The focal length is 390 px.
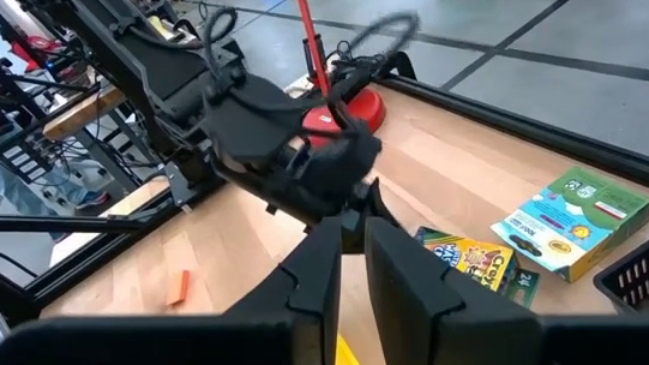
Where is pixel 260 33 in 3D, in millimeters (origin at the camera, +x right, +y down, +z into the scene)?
(-725, -1704, 4365)

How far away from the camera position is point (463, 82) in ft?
6.885

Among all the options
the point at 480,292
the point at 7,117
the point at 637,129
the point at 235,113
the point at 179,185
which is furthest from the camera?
the point at 7,117

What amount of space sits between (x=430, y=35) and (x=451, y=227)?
2.561 metres

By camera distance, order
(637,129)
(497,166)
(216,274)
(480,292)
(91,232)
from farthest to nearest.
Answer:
1. (637,129)
2. (91,232)
3. (216,274)
4. (497,166)
5. (480,292)

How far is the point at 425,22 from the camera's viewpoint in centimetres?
286.9

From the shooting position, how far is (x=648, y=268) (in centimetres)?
29.1

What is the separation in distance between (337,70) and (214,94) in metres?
0.449

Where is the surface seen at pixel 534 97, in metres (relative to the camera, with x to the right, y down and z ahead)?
(0.967, -0.390, 1.783)

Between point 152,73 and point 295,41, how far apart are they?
11.655 ft

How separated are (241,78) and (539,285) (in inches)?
12.24

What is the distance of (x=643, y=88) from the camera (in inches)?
61.37

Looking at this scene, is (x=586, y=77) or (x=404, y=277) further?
(x=586, y=77)

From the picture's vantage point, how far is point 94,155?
5.900 ft

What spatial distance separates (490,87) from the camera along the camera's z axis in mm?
1977

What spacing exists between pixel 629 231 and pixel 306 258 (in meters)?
0.376

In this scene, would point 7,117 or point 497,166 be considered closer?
point 497,166

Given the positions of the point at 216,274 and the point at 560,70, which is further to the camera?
the point at 560,70

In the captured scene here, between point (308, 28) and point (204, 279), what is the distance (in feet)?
1.393

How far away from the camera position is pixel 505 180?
1.466ft

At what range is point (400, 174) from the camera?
1.735 feet

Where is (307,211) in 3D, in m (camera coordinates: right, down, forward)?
(-0.015, 0.026, 0.351)

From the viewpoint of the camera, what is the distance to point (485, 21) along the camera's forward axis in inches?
98.65
